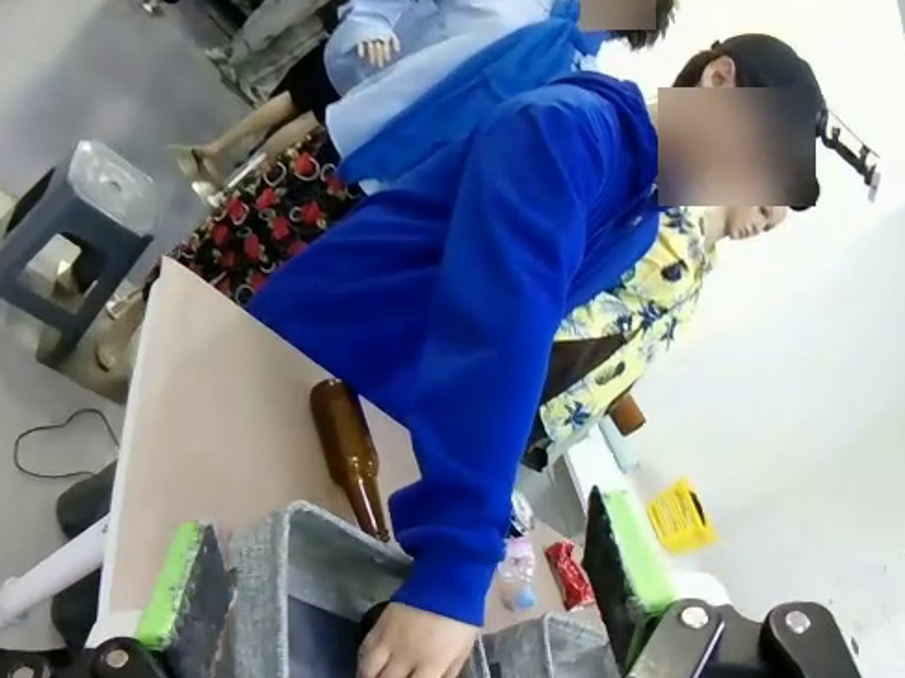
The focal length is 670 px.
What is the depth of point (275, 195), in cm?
147.2
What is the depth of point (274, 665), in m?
0.404
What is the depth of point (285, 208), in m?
1.475
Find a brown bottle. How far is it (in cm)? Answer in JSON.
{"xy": [341, 422], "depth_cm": 73.1}
